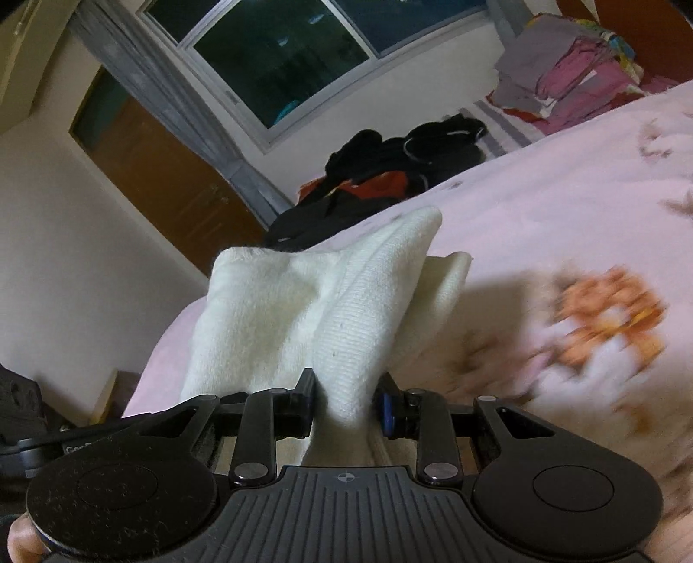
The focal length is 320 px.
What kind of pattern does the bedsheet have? It has a floral print with large, soft-coloured flowers.
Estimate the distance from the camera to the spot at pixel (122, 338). about 1.96 m
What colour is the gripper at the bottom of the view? Black
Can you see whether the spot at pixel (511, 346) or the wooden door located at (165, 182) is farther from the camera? the wooden door located at (165, 182)
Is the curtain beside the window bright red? No, the curtain beside the window is grey.
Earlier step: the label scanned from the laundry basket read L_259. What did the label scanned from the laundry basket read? L_259
